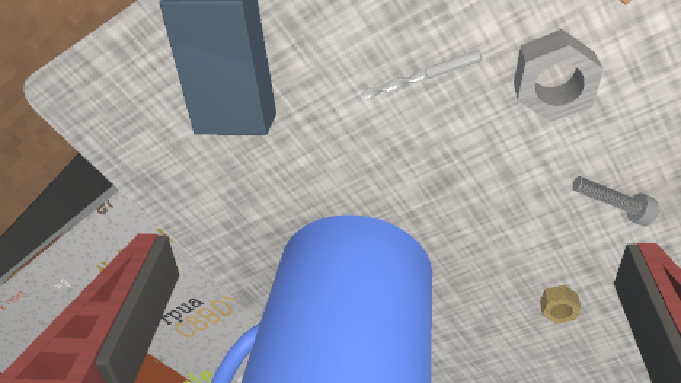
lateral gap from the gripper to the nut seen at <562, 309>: Right 97 millimeters.
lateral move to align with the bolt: Right 116 millimeters.
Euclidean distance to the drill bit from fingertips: 136 millimeters.
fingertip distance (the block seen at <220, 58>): 145 millimeters.
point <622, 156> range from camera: 274 millimeters.
